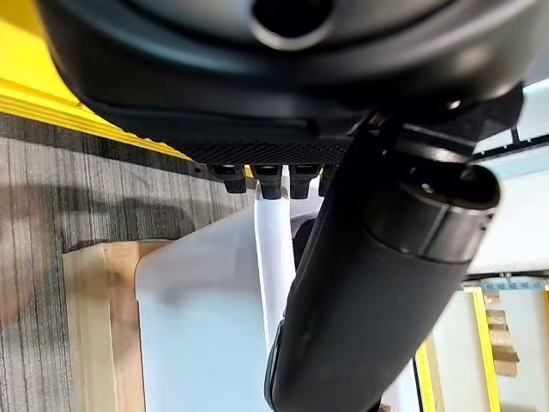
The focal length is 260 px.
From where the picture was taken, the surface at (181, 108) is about 5.6 cm away.
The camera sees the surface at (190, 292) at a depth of 33.4 cm.
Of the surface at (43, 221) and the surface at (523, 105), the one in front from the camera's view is the surface at (523, 105).
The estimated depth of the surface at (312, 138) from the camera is 6.6 cm.
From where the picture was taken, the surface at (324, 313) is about 8.0 cm away.
